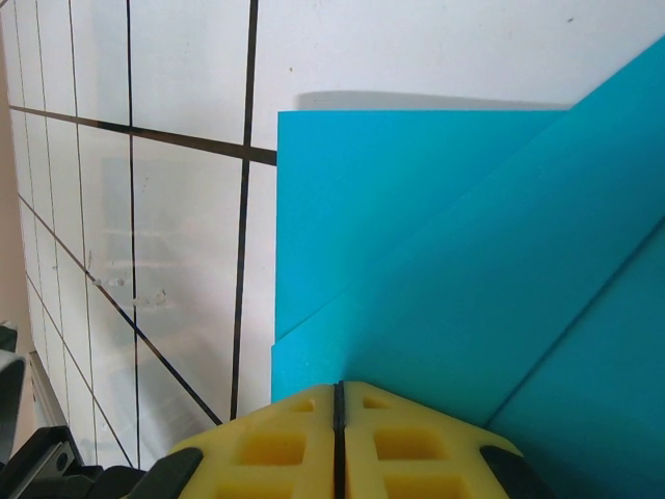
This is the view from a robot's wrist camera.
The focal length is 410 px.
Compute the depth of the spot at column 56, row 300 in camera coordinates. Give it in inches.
15.0 inches
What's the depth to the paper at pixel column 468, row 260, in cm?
7.0 centimeters
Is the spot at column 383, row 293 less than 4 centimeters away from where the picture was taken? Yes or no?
no
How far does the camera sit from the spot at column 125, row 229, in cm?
20.9 centimeters
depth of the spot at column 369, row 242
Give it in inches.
3.3 inches
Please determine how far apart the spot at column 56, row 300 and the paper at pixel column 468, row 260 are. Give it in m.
0.422 meters
